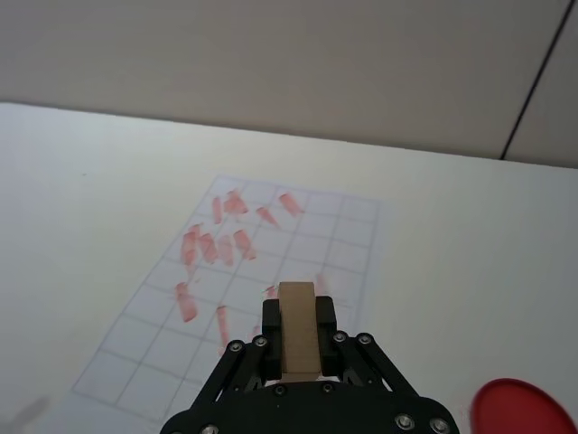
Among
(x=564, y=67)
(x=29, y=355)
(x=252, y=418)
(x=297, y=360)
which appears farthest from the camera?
(x=564, y=67)

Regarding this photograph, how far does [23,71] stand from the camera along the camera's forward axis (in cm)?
53.4

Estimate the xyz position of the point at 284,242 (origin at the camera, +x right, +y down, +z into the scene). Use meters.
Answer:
(-0.004, 0.025, 0.359)

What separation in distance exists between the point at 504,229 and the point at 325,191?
0.187 m

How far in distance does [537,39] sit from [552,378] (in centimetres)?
30.1

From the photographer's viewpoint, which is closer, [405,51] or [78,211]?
[405,51]

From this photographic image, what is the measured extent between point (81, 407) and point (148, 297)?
3.80 inches

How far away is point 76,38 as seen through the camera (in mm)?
473

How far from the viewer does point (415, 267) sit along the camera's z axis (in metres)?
0.333

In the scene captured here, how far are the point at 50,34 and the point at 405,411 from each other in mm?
600

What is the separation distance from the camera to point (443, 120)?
417 millimetres

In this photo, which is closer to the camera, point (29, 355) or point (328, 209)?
point (29, 355)

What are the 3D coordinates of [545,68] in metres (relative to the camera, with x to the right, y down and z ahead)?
(0.257, -0.149, 0.351)

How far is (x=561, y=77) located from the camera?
0.353m

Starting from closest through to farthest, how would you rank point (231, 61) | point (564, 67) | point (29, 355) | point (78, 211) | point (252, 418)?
point (252, 418) < point (29, 355) < point (564, 67) < point (78, 211) < point (231, 61)

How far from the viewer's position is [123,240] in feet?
1.221

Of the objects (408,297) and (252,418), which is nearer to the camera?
(252,418)

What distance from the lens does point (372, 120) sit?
0.442m

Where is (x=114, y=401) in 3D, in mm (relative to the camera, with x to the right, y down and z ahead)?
(-131, 139, 266)

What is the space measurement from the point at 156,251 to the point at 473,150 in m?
0.385

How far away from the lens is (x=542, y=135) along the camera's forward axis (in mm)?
397

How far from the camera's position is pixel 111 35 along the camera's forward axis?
1.495ft

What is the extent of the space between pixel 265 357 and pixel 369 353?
1.70 inches
